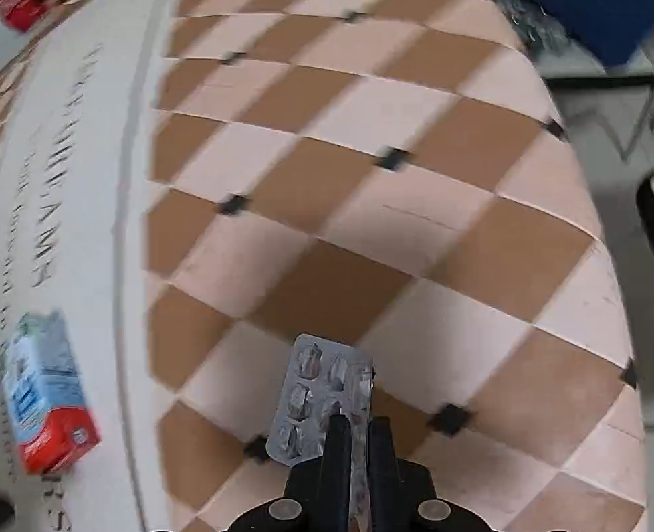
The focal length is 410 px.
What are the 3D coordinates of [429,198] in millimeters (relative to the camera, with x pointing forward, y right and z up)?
(185, 46, 32)

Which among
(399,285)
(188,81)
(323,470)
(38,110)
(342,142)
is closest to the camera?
(323,470)

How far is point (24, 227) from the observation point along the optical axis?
292 mm

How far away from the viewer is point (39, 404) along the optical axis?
7.26 inches

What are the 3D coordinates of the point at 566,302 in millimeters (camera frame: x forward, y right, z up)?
(153, 100, -13)

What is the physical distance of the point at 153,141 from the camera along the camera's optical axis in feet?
0.849

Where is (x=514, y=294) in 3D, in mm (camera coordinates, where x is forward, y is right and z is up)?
(160, 78, -11)

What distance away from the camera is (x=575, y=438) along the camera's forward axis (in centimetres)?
13.5

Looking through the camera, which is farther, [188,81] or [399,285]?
[188,81]

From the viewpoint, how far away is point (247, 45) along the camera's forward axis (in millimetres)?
261

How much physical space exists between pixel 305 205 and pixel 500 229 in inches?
3.67

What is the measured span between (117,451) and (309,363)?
139 millimetres

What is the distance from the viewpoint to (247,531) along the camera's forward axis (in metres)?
0.062

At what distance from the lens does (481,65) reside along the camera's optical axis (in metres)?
0.201

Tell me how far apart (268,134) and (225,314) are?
0.103m

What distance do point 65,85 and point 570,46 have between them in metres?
0.715

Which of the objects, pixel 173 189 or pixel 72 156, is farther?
pixel 72 156

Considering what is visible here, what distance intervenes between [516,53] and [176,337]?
9.66 inches

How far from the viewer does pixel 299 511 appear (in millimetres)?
69

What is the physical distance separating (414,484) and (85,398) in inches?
8.65

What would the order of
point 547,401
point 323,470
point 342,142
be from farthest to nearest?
point 342,142
point 547,401
point 323,470

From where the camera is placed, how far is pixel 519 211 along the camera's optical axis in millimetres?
170

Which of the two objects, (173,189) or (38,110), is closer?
(173,189)
